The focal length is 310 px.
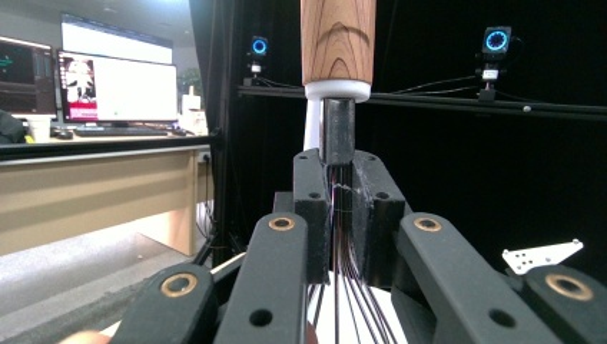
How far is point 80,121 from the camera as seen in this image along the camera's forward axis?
1.644 meters

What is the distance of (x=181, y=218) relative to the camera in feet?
6.327

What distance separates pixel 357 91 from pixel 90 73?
1998mm

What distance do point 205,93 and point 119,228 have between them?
142.9 cm

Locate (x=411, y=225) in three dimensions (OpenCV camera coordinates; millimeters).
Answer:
(26, 13, 74)

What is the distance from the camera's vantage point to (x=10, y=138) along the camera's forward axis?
3.669ft

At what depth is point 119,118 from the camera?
1.798 m

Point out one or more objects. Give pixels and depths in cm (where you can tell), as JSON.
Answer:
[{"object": "handle", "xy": [338, 39], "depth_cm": 10.0}, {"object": "wires", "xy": [351, 287]}]

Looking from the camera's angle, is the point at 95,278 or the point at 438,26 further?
the point at 95,278

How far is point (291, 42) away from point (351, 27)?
1.421 metres

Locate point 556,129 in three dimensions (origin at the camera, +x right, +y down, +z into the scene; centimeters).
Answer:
(78.8, -13.3, 96.1)

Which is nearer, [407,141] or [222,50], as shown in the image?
[407,141]

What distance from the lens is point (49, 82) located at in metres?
1.517

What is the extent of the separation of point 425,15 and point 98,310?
6.125 ft

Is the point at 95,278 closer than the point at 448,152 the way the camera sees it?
No

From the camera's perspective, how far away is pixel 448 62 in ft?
3.571

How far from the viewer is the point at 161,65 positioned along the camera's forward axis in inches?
77.02

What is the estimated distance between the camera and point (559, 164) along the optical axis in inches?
38.18
